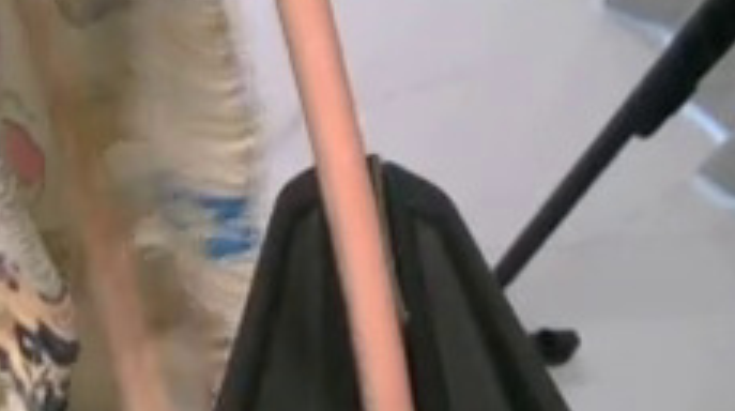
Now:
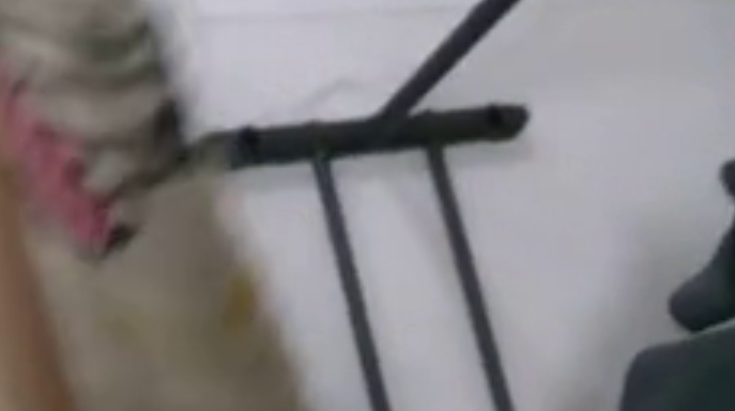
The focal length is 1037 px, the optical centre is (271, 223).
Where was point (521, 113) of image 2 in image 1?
[572, 338]
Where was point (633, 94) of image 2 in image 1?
[673, 322]
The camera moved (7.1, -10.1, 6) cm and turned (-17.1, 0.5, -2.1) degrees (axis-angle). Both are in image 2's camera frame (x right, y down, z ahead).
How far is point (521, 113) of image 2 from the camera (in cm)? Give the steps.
Same point in image 1: (572, 338)
Lens distortion: small
Without the rotation = (572, 338) rotated by (17.1, -0.5, 2.1) degrees = (566, 37)
Parallax in y = 37 - 113 = -76 px
Pixels from centre = 37 - 223 = -186 px
Depth = (focal length * move down - pixels from centre * move ahead) / parallax = (1037 * (-10.1) - (-186) * 6) / (-76) = (-10473.7 - (-1116)) / (-76) = -9357.7 / (-76) = 123.1 cm
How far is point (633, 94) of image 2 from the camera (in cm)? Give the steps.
Same point in image 1: (673, 322)
Lens distortion: small
Without the rotation = (673, 322) rotated by (17.1, -0.5, 2.1) degrees = (670, 24)
Parallax in y = 24 - 94 = -70 px
Pixels from centre = 24 - 223 = -199 px
Depth = (focal length * move down - pixels from centre * move ahead) / parallax = (1037 * (-10.1) - (-199) * 6) / (-70) = (-10473.7 - (-1194)) / (-70) = -9279.7 / (-70) = 132.6 cm
